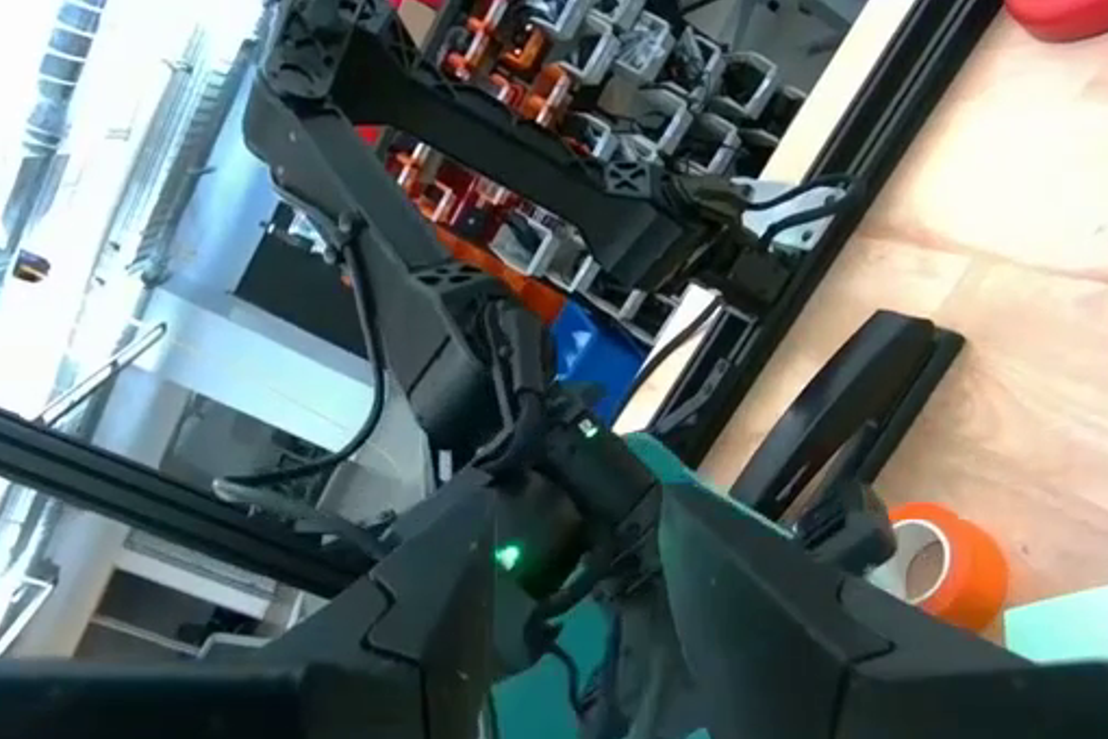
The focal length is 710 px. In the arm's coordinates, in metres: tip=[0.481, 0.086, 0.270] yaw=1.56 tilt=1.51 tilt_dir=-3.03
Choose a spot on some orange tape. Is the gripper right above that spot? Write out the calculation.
Orange tape: pixel (930, 550)
Going straight down, the gripper lands: right of the picture
Gap right in the picture ~ -0.049 m
Gap up in the picture ~ 0.176 m
Picture right, in the arm's axes = (cos(yaw), sin(yaw)) = (cos(1.56), sin(1.56)) = (0.011, 1.000)
Picture up, in the arm's axes = (-sin(yaw), cos(yaw)) = (-1.000, 0.011)
Move = gap right * picture right + gap up * picture up = -0.049 * (0.011, 1.000) + 0.176 * (-1.000, 0.011) = (-0.177, -0.047) m
Goal = tip + move = (0.481, 0.086) + (-0.177, -0.047) = (0.304, 0.039) m
Length of the move = sqrt((-0.177)**2 + (-0.047)**2) = 0.183 m
Lined up (within 0.02 m)? 0.183 >= 0.02, so no
